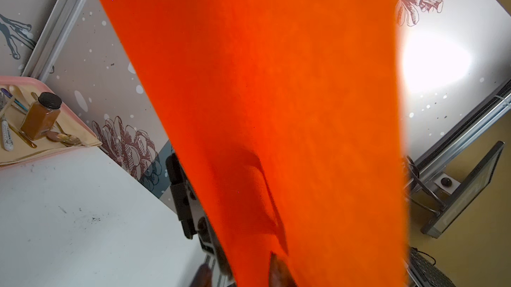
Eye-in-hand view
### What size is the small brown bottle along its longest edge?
Best guess, 115 millimeters.

